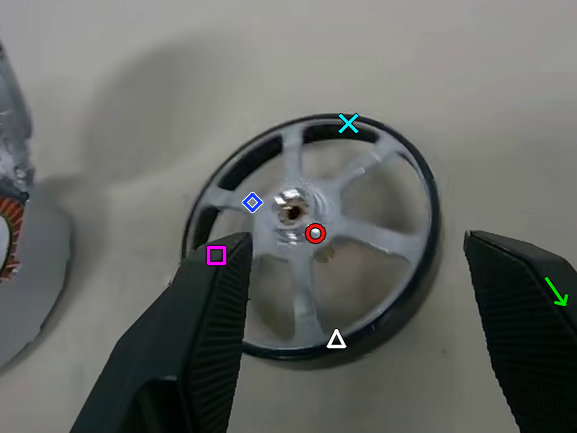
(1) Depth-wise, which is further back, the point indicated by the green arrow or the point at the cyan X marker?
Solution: point at the cyan X marker
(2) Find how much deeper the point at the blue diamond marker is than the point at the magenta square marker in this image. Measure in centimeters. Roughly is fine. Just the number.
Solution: 7
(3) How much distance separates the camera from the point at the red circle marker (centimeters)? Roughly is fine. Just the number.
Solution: 14
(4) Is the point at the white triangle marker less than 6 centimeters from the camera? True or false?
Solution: False.
